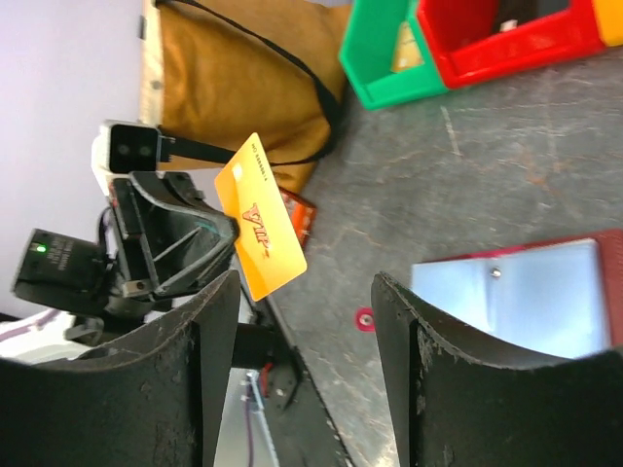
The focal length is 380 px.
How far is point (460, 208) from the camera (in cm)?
31.8
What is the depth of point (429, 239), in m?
0.341
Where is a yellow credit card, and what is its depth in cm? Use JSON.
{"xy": [269, 250], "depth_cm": 21.3}
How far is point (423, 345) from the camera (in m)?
0.085
